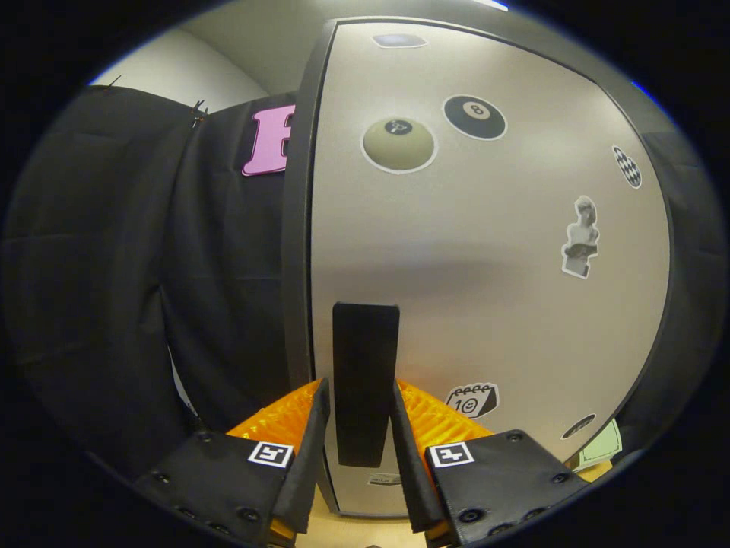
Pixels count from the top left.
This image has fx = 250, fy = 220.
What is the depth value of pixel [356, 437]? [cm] I'd say 11.9 centimetres.
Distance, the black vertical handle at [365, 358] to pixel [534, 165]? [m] Close to 0.163 metres.
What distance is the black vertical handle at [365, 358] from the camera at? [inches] Looks like 4.5 inches.
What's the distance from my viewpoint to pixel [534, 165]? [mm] Somewhere near 109 millimetres.
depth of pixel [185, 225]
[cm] Somewhere near 63.8 centimetres.
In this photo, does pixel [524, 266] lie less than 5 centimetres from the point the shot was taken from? No.
